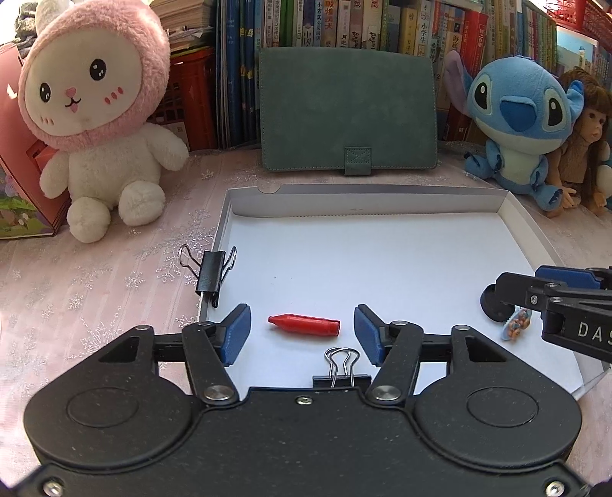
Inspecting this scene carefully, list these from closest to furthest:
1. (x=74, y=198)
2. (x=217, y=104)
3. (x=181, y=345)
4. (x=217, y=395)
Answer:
(x=217, y=395) < (x=181, y=345) < (x=74, y=198) < (x=217, y=104)

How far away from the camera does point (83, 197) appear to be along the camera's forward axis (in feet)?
0.727

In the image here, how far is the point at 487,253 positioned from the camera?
234mm

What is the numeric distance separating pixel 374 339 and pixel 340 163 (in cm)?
24.3

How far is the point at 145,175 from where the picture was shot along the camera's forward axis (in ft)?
0.828

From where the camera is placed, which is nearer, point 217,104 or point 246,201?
point 246,201

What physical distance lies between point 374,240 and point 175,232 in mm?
180

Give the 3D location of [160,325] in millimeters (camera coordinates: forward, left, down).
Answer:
(180, 103, 60)

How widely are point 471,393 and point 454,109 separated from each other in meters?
0.412

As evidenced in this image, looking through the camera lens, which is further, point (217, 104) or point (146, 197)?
point (217, 104)

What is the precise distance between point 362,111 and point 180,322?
280 mm

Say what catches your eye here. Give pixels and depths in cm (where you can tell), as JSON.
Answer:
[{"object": "blue Stitch plush", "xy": [523, 126], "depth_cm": 23.7}, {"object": "green suede case", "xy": [345, 111], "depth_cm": 29.5}, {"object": "black lid", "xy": [495, 305]}, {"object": "shallow white box lid", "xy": [367, 198], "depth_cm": 25.7}, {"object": "pink rabbit plush", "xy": [95, 114], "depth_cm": 17.7}, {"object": "red crayon-like cap", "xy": [304, 324], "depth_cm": 17.6}]

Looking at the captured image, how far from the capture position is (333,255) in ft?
0.753

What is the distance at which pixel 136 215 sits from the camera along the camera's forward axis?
0.770 ft

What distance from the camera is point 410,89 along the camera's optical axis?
0.293m

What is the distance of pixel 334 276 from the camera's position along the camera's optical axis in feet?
0.706

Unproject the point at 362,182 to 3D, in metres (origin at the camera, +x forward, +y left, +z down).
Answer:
(0.314, -0.065, -0.067)

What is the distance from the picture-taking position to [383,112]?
30.0cm
